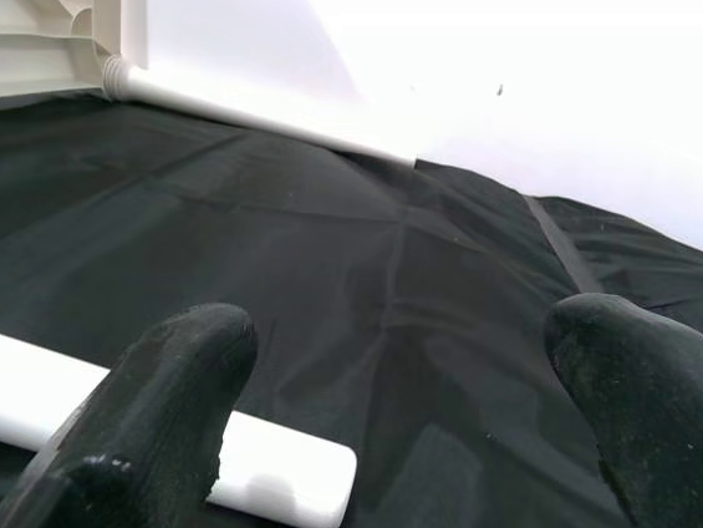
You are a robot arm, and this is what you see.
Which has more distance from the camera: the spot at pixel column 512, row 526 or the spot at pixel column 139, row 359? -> The spot at pixel column 512, row 526 is further.
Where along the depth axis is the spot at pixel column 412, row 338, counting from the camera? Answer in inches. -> 10.2 inches, roughly.
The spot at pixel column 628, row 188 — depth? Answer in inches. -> 23.2 inches from the camera.
